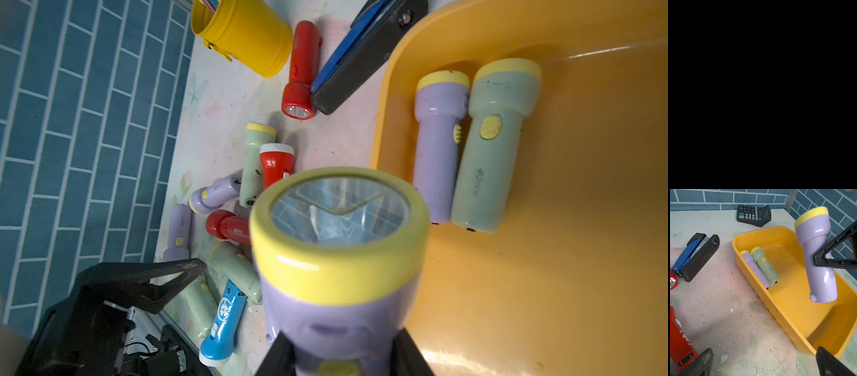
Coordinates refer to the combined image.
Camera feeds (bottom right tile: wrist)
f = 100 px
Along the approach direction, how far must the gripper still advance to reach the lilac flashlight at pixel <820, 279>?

About 8.0 cm along the axis.

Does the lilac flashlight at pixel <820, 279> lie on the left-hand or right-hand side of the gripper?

Going by the photo, right.

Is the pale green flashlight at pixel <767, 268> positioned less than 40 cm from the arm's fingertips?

Yep.

